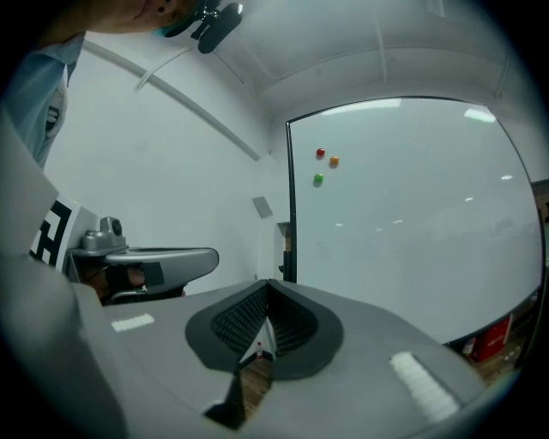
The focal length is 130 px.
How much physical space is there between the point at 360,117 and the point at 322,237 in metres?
0.471

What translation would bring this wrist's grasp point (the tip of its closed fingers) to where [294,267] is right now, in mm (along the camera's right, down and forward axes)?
(69, 94, 255)

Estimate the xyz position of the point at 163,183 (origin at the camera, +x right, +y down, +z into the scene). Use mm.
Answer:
(-620, -186, 590)

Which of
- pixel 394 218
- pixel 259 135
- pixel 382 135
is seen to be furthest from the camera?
pixel 259 135

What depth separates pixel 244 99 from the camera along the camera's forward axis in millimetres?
1214

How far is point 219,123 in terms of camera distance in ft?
2.998

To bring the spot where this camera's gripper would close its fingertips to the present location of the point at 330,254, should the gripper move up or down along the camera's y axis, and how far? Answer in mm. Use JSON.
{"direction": "down", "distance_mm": 48}

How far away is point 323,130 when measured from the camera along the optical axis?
41.9 centimetres

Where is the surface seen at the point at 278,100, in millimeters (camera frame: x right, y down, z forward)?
(69, -1632, 1457)

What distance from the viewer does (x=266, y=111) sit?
159.4 centimetres

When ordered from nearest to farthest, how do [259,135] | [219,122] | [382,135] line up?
[382,135], [219,122], [259,135]

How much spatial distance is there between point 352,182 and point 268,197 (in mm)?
923

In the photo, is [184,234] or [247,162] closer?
[184,234]

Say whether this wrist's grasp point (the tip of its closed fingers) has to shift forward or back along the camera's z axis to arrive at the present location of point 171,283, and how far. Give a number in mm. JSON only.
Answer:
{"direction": "back", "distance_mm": 19}

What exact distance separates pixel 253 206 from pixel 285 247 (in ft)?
1.750

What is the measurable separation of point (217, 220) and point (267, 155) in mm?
898

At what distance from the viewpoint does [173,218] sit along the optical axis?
62.6 centimetres

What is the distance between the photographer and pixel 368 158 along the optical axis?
32.4 cm

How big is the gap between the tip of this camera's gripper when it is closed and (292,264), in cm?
28.0

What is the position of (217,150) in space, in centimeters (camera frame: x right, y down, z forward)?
(-45.9, -54.6, 94.8)

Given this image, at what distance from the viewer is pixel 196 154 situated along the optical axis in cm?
78.7

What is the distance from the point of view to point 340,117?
0.397m

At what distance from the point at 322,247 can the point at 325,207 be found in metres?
0.116

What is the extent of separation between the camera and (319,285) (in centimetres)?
31.8

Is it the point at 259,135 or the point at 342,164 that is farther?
the point at 259,135

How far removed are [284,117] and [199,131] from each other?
4.246ft

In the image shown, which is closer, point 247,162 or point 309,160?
point 309,160
